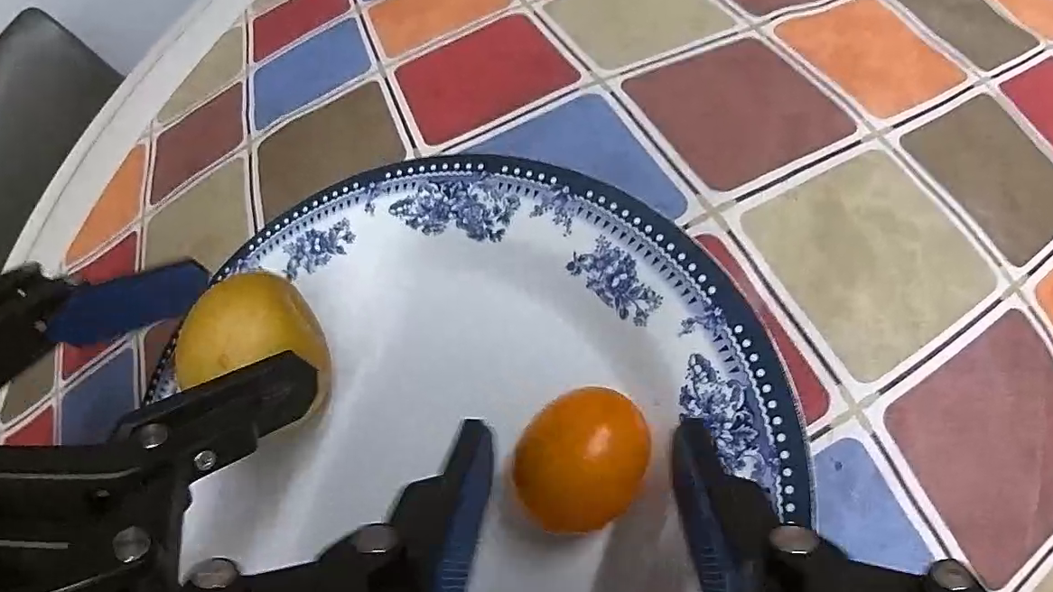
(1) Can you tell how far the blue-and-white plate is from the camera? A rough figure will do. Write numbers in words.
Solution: one hundred sixty-six millimetres
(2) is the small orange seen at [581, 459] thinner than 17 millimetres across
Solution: no
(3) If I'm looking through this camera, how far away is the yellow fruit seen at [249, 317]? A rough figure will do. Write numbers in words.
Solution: one hundred twenty-eight millimetres
